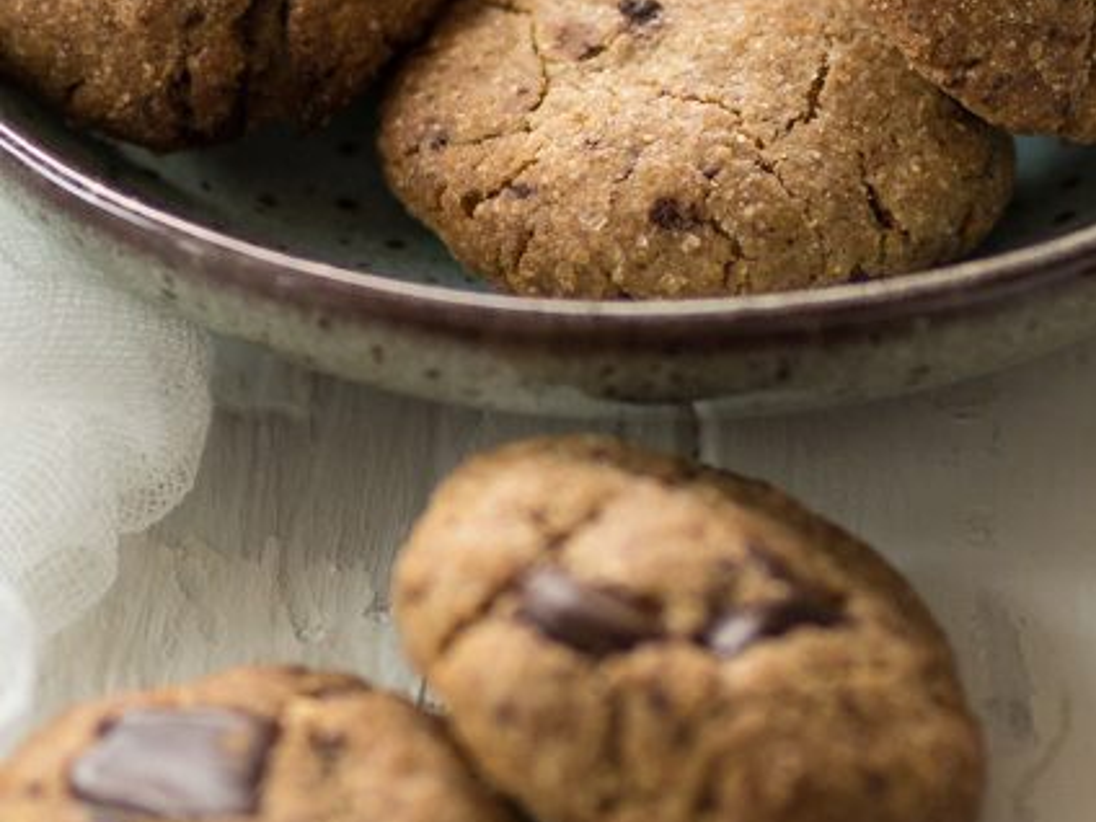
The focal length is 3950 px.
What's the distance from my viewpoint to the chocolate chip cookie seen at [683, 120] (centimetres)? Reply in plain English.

The distance from the camera to the chocolate chip cookie seen at [683, 120] is 34.6 cm.

